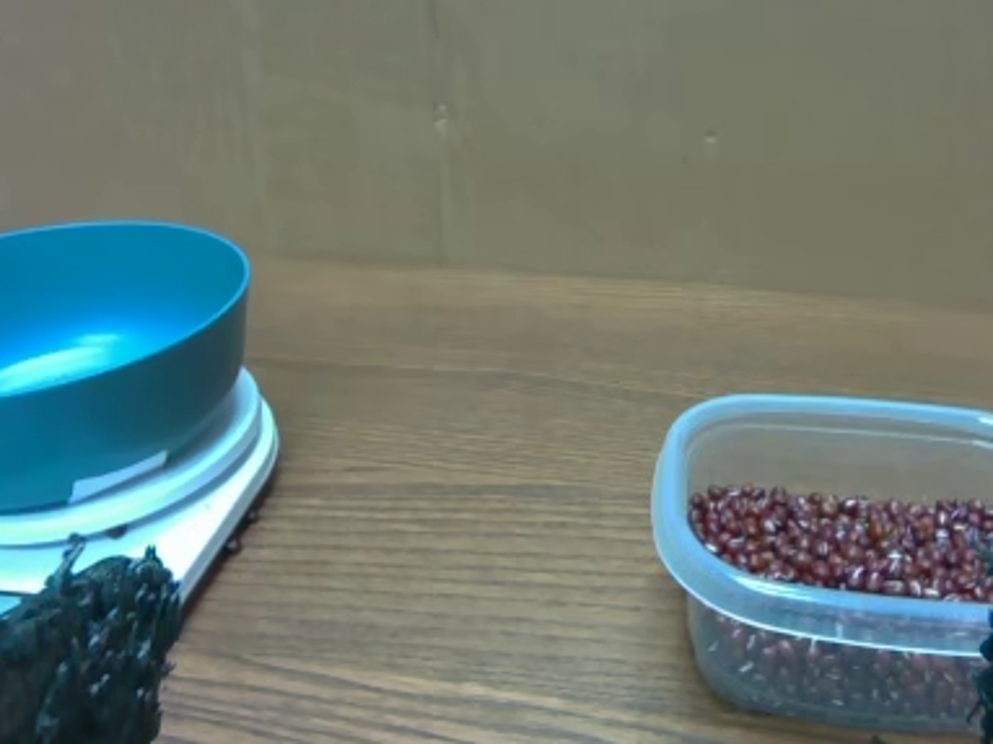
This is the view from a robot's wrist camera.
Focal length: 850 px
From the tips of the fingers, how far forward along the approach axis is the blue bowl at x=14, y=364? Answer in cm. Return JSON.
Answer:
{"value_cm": 27.7}
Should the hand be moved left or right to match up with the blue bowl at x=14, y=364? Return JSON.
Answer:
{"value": "left"}
